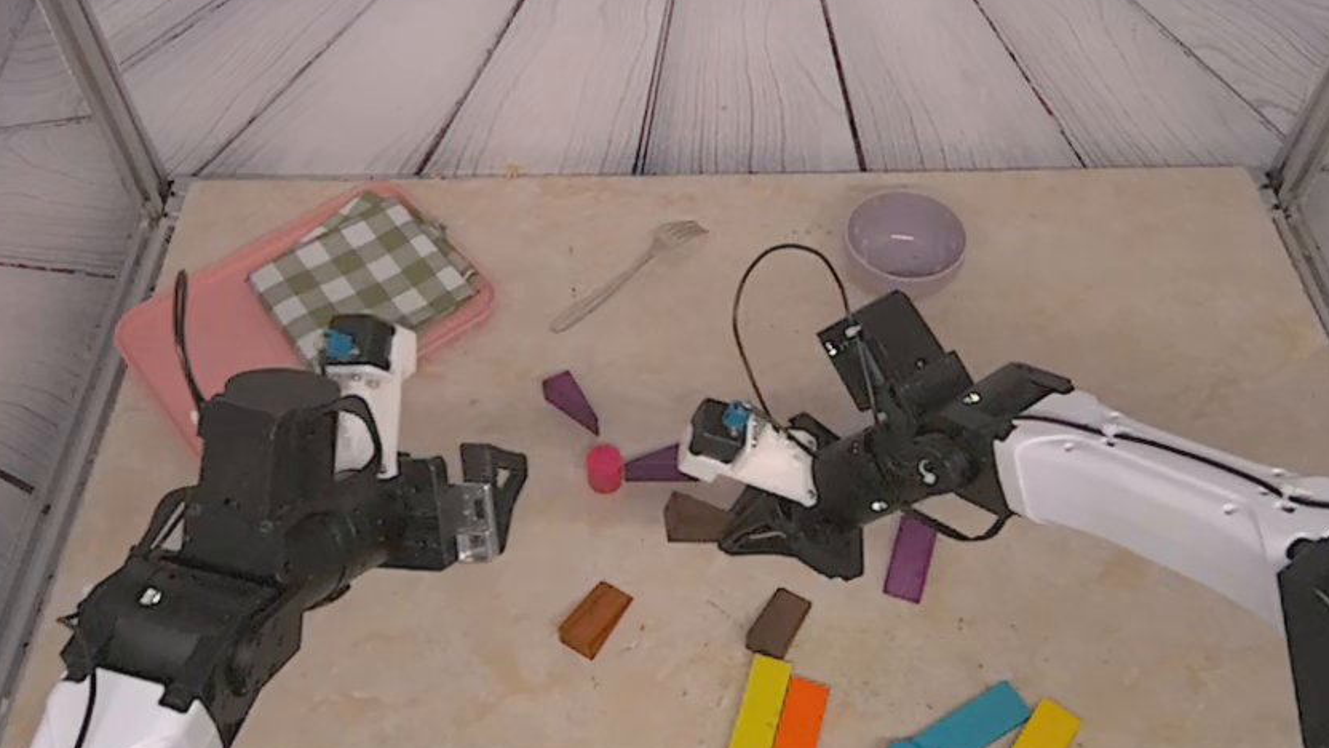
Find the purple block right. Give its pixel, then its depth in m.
(909, 571), 0.949 m
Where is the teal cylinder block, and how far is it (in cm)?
(1002, 708), 88.6 cm
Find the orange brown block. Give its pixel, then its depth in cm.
(590, 628), 91.1 cm
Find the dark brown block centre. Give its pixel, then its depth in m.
(781, 614), 0.929 m
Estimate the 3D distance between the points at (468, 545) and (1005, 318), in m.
0.620
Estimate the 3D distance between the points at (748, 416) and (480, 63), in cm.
54.8
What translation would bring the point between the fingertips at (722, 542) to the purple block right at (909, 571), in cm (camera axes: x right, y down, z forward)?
15.2, 4.2, 8.7
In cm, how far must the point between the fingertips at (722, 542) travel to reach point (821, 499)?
11.0
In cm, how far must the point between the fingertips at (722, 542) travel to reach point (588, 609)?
13.4
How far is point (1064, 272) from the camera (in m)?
1.181
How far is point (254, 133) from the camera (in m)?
1.234
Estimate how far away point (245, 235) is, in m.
1.209
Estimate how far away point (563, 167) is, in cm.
126.7
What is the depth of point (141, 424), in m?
1.063
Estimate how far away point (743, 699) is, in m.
0.880
